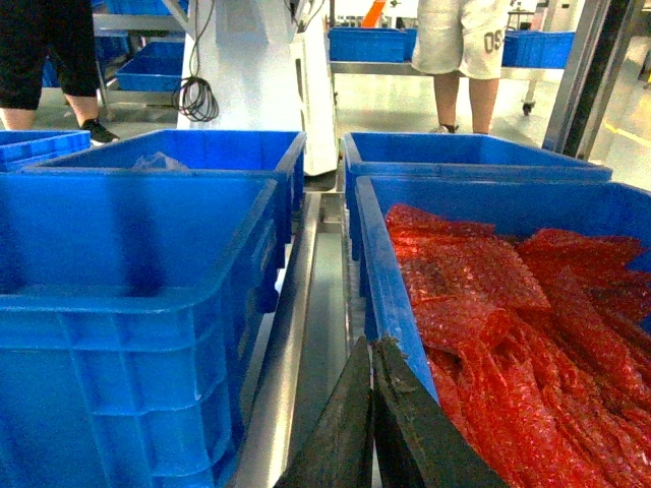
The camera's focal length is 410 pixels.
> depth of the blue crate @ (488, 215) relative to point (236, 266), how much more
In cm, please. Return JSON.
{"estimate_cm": 25.8}
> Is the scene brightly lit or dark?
Brightly lit
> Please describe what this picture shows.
The picture shows several large blue plastic bins in an indoor work area, one of them holding red mesh-like material, with the legs of people and shelving visible in the background.
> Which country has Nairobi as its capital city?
Kenya
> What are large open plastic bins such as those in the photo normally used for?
Storing and carrying items
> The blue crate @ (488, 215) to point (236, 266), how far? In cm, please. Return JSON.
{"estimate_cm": 38.6}
